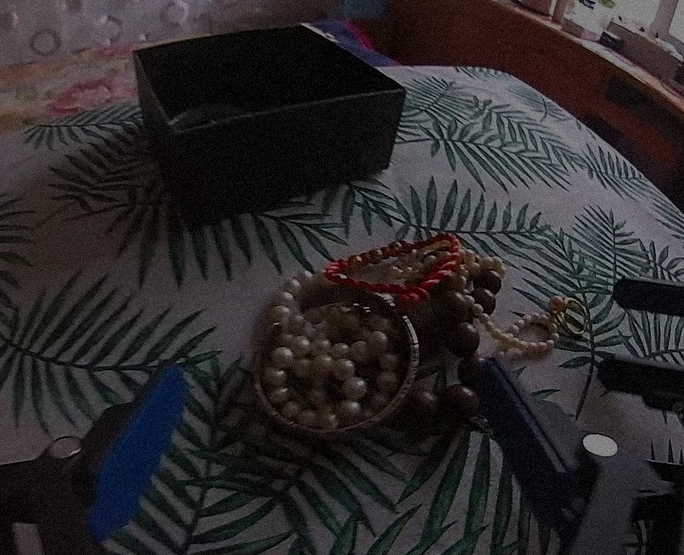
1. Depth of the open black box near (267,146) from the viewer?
0.181 m
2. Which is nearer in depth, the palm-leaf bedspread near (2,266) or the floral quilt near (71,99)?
the palm-leaf bedspread
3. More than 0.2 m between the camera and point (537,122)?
yes
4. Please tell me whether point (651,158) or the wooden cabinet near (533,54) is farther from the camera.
the wooden cabinet near (533,54)
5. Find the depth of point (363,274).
0.187 m
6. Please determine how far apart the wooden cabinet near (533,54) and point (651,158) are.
0.546 m
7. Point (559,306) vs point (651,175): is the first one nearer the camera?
yes
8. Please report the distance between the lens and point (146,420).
0.084 m
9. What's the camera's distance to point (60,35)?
1.292 m
